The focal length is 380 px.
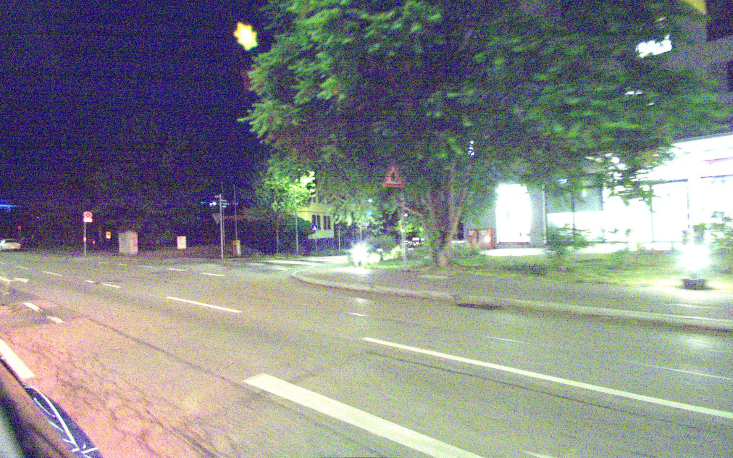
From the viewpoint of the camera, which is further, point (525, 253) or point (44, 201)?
point (44, 201)

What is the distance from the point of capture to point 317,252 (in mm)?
37328

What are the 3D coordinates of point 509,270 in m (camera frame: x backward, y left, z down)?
(-11.39, -4.43, 1.24)

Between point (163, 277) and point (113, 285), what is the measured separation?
227cm

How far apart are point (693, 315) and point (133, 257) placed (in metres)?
30.1

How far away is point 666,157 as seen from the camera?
32.5 ft

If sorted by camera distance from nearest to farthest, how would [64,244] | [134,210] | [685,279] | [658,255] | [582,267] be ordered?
1. [685,279]
2. [582,267]
3. [658,255]
4. [134,210]
5. [64,244]

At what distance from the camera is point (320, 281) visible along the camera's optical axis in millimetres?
10792

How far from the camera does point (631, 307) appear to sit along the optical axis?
6.24m

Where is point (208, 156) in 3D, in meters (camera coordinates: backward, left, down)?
(-31.03, 12.41, -5.64)

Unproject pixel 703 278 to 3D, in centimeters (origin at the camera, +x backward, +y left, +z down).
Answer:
(-861, -775, 113)

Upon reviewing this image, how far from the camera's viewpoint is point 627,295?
23.1ft

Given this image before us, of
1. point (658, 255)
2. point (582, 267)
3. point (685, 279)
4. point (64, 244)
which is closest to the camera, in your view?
point (685, 279)

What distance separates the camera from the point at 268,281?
12056 millimetres

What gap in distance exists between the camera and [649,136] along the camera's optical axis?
976cm

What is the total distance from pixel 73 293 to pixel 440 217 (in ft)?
34.6

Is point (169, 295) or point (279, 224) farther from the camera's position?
point (279, 224)

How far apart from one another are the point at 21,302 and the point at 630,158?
15178 mm

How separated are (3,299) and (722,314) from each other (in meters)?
14.7

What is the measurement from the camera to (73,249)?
126 ft

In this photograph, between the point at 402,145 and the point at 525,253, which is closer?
the point at 402,145

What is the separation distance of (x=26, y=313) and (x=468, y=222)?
12.8 meters

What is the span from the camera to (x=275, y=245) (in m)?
30.4
